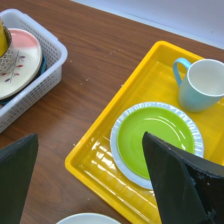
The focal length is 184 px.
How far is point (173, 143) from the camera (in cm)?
37.6
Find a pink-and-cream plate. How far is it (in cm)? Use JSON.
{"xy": [8, 79], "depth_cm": 39.5}
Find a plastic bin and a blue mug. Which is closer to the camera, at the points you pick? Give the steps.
Plastic bin: pixel (22, 105), depth: about 42.9 cm
Blue mug: pixel (202, 84), depth: about 38.5 cm
Comparison: 38.5 < 42.9
Closer: blue mug
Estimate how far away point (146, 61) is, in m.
0.423
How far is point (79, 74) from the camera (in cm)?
50.7
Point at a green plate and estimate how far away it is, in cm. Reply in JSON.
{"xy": [134, 135], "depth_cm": 39.3}
